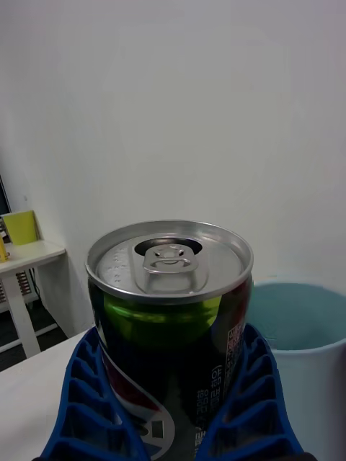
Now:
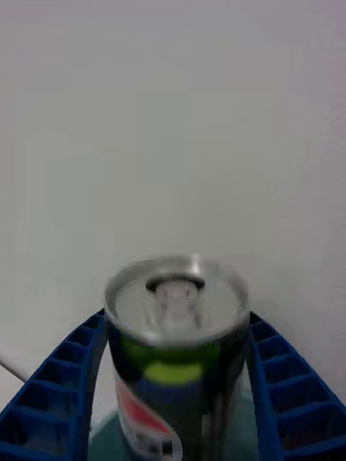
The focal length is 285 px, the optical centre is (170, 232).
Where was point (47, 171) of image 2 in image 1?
[208, 173]
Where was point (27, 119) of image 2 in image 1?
[199, 147]
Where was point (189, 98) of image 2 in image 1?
[286, 129]
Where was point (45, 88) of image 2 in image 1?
[212, 131]
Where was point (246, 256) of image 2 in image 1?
[316, 201]
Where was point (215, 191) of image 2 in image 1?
[299, 171]
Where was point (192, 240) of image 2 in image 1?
[288, 198]
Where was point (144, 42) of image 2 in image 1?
[265, 108]
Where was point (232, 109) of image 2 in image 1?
[305, 132]
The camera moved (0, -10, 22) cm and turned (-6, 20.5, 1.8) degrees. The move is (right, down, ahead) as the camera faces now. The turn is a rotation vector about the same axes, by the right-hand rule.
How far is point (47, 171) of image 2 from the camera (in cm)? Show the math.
Same point in image 1: (208, 173)
Lens distortion: small
With the camera's turn undone = (208, 173) rotated by (6, -20.5, -1.8) degrees = (102, 140)
Shift in x = 102 − 47 = 55 px
Pixels from centre = 102 − 170 = -68 px
Depth = (focal length × move right − pixels from centre × move ahead) ÷ shift = (285 × 0 − (-68) × 22) ÷ 55 = (0 − (-1496)) ÷ 55 = 1496 ÷ 55 = 27.2 cm
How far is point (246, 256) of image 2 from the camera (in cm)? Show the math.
Same point in image 1: (316, 201)
Lens distortion: small
With the camera's turn undone = (316, 201) rotated by (6, -20.5, -1.8) degrees = (203, 172)
Shift in y = 172 − 256 = -84 px
Pixels from centre = 172 − 232 = -60 px
Depth = (focal length × move down − pixels from centre × move ahead) ÷ shift = (285 × (-10) − (-60) × 22) ÷ (-84) = (-2850 − (-1320)) ÷ (-84) = -1530 ÷ (-84) = 18.2 cm
